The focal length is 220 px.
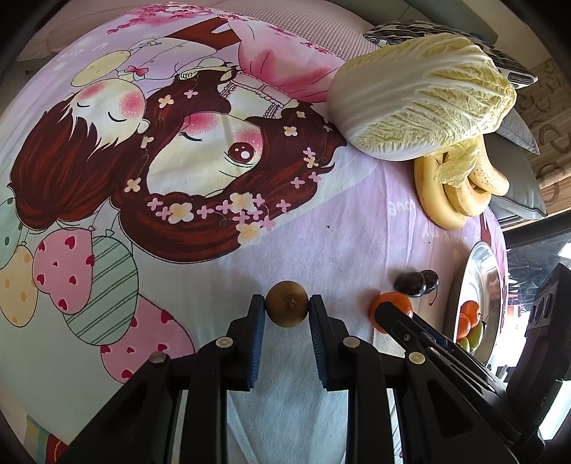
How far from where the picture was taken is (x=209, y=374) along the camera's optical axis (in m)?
0.06

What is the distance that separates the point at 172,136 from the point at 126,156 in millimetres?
46

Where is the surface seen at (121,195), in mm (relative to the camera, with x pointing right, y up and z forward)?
(-134, 39, 138)

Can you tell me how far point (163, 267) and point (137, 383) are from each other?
10.7cm

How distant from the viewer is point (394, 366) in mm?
64

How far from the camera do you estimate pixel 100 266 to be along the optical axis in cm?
12.4

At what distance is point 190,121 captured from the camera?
16.6 centimetres

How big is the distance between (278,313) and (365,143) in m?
0.18

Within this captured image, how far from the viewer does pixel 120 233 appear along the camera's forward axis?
0.441 ft

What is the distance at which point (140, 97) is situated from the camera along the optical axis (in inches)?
5.98

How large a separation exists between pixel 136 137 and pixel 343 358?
22.4 centimetres

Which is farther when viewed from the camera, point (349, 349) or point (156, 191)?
point (156, 191)

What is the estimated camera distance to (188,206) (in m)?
0.16

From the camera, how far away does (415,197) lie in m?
0.24

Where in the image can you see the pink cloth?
[321, 243]

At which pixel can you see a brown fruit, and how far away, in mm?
(287, 308), 119 mm

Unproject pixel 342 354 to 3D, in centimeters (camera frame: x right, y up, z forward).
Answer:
(2.1, -4.1, 7.2)

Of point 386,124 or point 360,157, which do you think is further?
point 360,157

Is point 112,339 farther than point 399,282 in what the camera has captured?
No
